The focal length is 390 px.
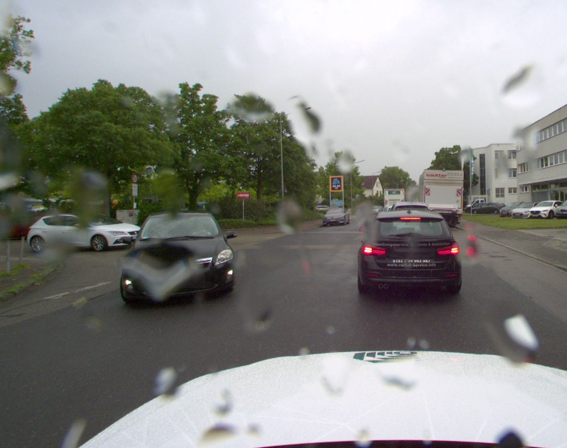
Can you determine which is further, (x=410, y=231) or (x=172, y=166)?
(x=172, y=166)

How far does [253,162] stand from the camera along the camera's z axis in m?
29.7

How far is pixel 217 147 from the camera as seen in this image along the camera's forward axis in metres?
27.9

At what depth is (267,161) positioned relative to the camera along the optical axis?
31273mm

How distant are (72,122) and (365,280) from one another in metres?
22.7

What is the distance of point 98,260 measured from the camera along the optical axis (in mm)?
13900

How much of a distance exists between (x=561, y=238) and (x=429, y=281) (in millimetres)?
11652

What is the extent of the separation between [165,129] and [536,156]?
154 ft

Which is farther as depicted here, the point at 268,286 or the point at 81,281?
the point at 81,281

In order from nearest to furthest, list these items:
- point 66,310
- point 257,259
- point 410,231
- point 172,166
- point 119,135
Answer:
point 410,231 → point 66,310 → point 257,259 → point 119,135 → point 172,166

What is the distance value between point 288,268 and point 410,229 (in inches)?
162

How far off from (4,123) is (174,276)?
112 ft

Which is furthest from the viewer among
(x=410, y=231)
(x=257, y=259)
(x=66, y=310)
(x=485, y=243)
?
(x=485, y=243)

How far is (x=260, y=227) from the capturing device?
28750 mm

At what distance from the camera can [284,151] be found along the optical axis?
3165cm

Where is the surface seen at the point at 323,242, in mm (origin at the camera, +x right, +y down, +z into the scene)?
(1749, 748, 16210)

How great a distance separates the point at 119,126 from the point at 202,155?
6050 millimetres

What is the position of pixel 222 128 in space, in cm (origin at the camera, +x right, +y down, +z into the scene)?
(-379, -644, 2802)

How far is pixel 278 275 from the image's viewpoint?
29.4 ft

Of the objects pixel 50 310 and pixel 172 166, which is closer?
pixel 50 310

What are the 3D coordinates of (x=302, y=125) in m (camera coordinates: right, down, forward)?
(1.84, -8.29, 33.57)

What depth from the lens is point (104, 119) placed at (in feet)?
72.9

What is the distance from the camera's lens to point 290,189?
37.5m
